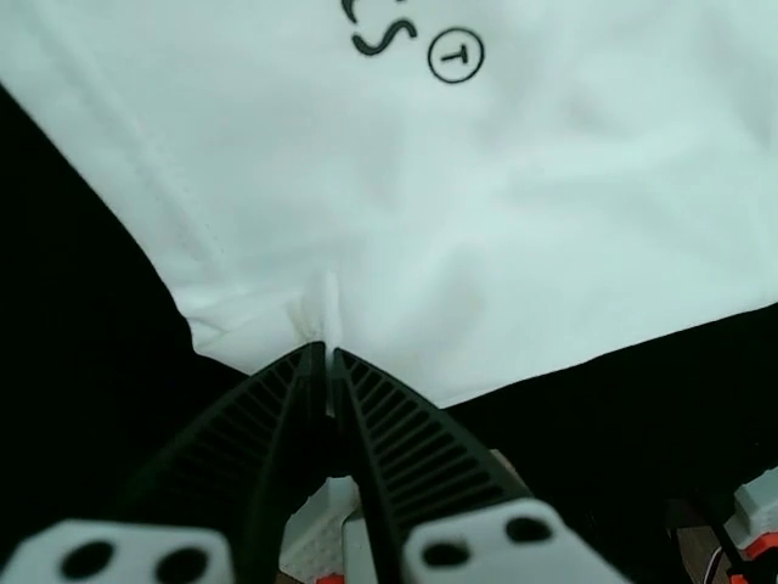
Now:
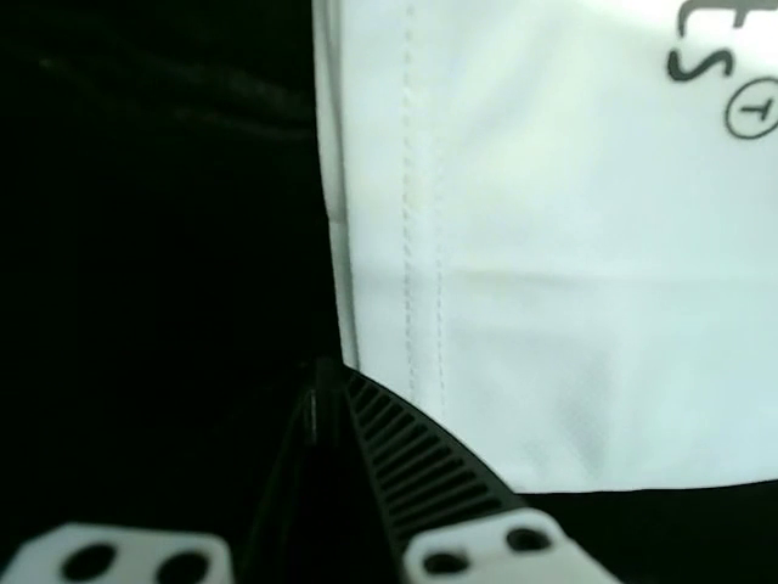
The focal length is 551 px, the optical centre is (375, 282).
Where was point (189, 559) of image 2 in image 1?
on the gripper
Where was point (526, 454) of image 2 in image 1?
[363, 163]
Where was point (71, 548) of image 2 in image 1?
on the gripper
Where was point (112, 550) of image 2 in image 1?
on the gripper
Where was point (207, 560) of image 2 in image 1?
on the gripper
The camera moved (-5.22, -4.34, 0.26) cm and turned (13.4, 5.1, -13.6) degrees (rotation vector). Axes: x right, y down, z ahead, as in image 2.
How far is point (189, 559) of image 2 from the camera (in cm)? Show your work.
In image 1: it moves with the camera, so can't triangulate
Estimated depth ~ 6.9 cm
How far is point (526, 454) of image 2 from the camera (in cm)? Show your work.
In image 1: (363, 163)
Lens distortion: small
Without the rotation = (363, 163) rotated by (-13.4, -5.1, 13.6) degrees = (328, 287)
Parallax in x = 328 - 526 = -198 px
Pixels from centre = 328 - 375 = -47 px
Depth = (focal length * move right - pixels from centre * move ahead) / parallax = (551 * (-5.22) - (-47) * 0.26) / (-198) = (-2876.22 - (-12.22)) / (-198) = -2864 / (-198) = 14.5 cm
